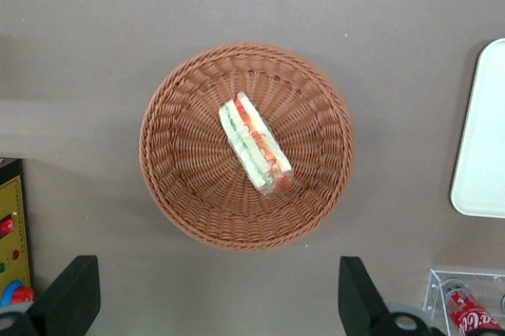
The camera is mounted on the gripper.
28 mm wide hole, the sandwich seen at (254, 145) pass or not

nope

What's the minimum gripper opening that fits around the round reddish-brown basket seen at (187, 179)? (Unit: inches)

11.4 in

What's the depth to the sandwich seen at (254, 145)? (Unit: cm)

50.4 cm

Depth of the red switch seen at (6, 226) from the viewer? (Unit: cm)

58.7 cm

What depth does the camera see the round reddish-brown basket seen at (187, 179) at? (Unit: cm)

61.3 cm

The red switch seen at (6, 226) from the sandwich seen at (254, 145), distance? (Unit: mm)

387 mm

